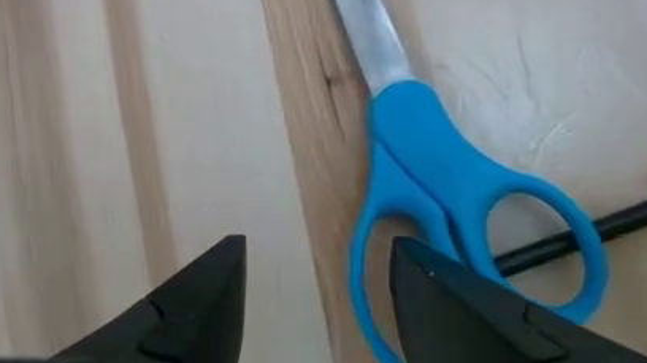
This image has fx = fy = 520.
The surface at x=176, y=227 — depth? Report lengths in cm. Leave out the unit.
13.4
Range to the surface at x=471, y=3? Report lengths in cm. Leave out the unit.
13.4
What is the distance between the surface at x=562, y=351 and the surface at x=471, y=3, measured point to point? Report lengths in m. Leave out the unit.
0.096
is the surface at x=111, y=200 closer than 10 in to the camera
Yes.
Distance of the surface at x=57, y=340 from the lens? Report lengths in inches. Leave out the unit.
5.3
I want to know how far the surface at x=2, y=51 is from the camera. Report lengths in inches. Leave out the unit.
5.4
